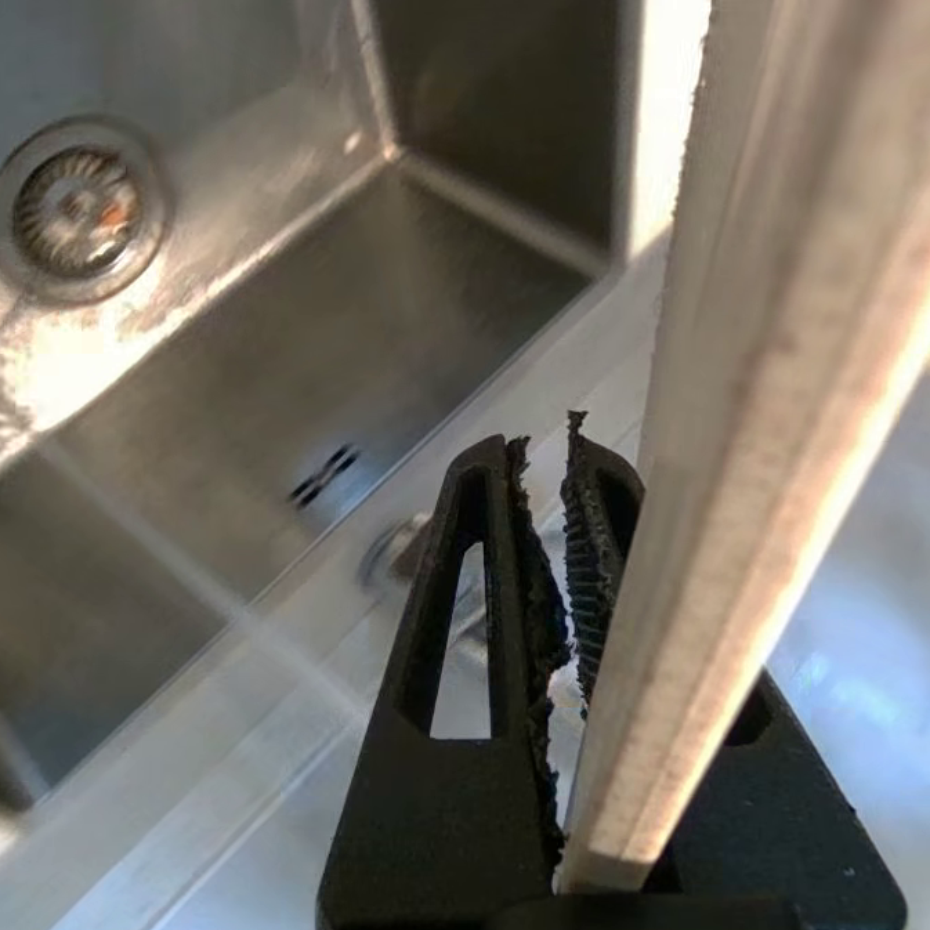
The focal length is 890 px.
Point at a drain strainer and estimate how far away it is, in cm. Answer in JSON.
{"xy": [73, 205], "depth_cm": 52.2}
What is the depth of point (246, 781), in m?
0.562
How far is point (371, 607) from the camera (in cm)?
57.2
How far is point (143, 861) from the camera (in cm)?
54.0
